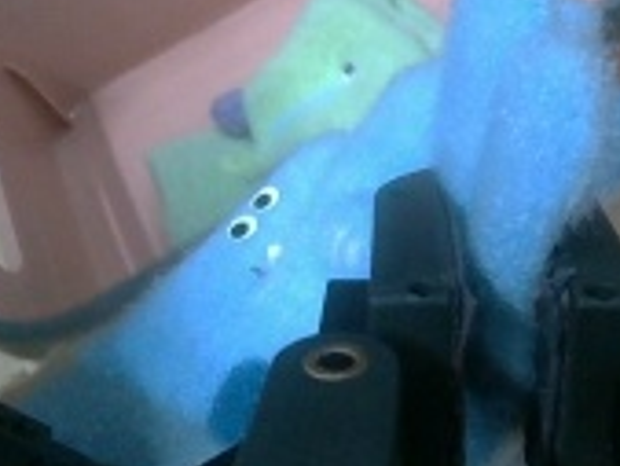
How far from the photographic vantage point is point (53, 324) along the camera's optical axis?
200mm

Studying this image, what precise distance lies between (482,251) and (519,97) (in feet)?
0.059

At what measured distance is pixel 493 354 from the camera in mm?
90

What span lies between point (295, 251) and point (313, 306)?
1.1cm

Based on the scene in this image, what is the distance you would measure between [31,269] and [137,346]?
0.511 ft

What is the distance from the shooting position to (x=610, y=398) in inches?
2.99

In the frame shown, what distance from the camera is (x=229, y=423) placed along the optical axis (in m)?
0.109

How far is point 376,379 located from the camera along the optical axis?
69 millimetres

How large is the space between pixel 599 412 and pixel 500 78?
0.127 feet

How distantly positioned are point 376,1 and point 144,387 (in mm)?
190

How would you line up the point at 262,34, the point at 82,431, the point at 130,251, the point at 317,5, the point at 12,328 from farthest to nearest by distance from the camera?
1. the point at 262,34
2. the point at 130,251
3. the point at 317,5
4. the point at 12,328
5. the point at 82,431

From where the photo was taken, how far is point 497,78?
0.298 ft

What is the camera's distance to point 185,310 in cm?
12.4

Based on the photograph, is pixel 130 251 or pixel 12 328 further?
pixel 130 251

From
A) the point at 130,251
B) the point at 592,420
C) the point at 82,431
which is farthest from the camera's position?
the point at 130,251

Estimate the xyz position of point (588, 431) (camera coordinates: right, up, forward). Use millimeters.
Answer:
(28, -20, 77)

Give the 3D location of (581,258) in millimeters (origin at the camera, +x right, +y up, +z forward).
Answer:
(29, -3, 82)

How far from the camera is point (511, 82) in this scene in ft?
0.287

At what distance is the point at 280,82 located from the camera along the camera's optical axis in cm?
28.0

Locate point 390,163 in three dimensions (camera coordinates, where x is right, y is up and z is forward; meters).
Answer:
(0.012, 0.010, 0.115)

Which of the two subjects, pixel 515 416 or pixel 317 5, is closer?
pixel 515 416
